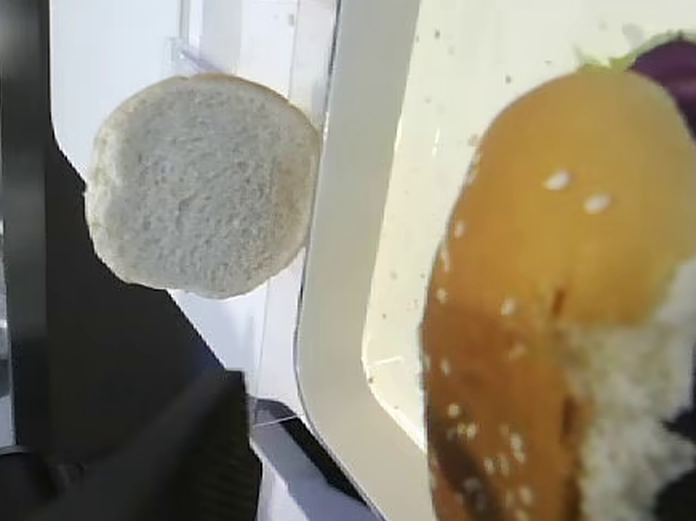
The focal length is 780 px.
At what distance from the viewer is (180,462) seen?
0.310 ft

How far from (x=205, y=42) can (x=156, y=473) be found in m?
0.33

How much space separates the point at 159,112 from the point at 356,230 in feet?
0.26

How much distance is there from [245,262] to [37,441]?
27.89 inches

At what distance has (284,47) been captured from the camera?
0.33 meters

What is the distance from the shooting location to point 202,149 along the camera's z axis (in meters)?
0.28

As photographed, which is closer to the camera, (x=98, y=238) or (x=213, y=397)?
(x=213, y=397)

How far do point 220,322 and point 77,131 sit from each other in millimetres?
274

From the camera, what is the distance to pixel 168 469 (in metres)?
0.09

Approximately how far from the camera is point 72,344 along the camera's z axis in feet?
2.75

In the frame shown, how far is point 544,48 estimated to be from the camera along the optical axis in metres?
0.20

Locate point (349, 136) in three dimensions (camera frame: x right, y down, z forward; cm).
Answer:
(0.0, -4.2, 26.0)

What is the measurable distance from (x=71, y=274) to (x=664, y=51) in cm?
74.5

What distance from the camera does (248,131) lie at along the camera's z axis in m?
0.28

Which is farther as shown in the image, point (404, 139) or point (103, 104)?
point (103, 104)

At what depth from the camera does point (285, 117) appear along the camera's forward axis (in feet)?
0.93

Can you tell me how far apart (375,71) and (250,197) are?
0.07 m

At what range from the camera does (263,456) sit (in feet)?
1.53

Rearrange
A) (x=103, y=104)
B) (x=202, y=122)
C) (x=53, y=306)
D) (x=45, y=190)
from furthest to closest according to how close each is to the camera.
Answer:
(x=53, y=306) > (x=45, y=190) > (x=103, y=104) > (x=202, y=122)

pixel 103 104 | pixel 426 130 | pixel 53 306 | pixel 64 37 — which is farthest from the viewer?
pixel 53 306

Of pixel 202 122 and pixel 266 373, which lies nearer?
pixel 202 122

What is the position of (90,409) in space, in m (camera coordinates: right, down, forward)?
(-0.262, 0.152, 0.839)

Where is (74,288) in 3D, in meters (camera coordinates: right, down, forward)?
(-0.270, 0.027, 0.807)
